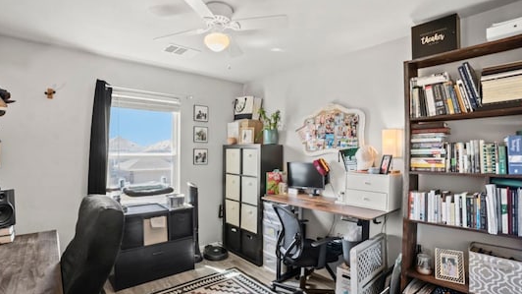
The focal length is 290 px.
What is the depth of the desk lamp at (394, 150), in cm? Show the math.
Edge pixels: (392, 128), (392, 170)
Real span ~ 38.6 cm
Span in the image = 170 - 128 = 42 px
Depth = focal length * real span / span in the image = 290 * 38.6 / 42 = 266.5 cm
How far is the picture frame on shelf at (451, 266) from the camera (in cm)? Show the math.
Edge pixels: (449, 249), (449, 282)
Real span ~ 24.9 cm
Span in the image = 282 - 249 = 33 px
Depth = focal length * real span / span in the image = 290 * 24.9 / 33 = 218.8 cm
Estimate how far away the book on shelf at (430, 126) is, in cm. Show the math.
Edge pixels: (411, 126), (447, 125)
Real span ~ 29.9 cm
Span in the image = sqrt((447 - 411)**2 + (126 - 125)**2) = 36 px
Depth = focal length * real span / span in the image = 290 * 29.9 / 36 = 240.9 cm
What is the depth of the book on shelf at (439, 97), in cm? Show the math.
Edge pixels: (437, 83), (442, 115)
Real span ~ 24.0 cm
Span in the image = sqrt((442 - 437)**2 + (115 - 83)**2) = 32 px
Depth = focal length * real span / span in the image = 290 * 24.0 / 32 = 217.5 cm
